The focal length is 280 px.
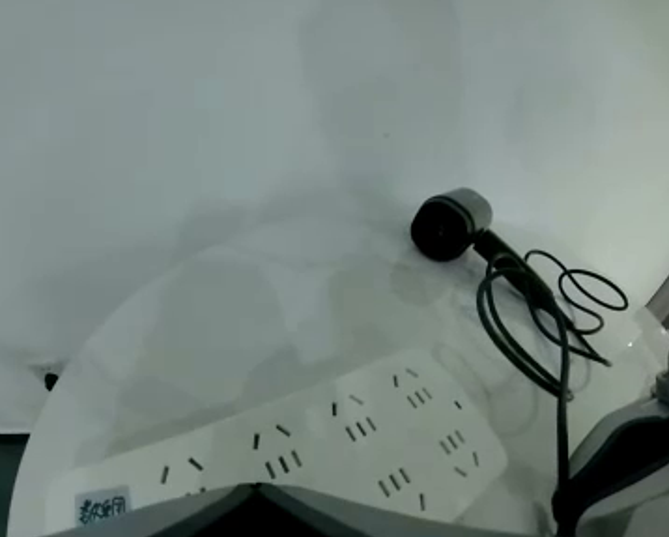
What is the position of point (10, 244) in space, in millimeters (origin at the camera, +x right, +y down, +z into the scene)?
(-460, -75, 251)

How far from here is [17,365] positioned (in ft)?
1.047

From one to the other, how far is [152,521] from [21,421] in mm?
874

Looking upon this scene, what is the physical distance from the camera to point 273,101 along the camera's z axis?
0.319 m

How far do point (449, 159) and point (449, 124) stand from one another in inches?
2.00

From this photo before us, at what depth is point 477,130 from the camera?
41.9 cm

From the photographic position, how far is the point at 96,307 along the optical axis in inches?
13.66

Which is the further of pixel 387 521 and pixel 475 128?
pixel 475 128

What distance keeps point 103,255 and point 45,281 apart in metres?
0.122

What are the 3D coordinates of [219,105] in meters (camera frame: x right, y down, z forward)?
(-0.118, -0.193, 0.299)

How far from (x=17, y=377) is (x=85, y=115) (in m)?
0.571

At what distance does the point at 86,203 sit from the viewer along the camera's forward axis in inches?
11.26

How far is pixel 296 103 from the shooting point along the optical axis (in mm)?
329

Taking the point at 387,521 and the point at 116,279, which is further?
the point at 116,279

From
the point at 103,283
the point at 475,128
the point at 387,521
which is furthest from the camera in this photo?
the point at 475,128

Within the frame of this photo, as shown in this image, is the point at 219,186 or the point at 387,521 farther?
the point at 219,186

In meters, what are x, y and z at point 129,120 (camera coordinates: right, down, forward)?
(-0.217, -0.187, 0.266)

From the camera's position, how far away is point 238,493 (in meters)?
0.076

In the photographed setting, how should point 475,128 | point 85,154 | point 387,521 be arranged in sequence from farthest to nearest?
point 475,128 > point 85,154 > point 387,521

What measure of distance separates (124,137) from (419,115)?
367mm

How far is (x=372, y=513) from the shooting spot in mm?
70

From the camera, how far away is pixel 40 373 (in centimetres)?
34.5

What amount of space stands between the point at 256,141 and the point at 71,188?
0.245m
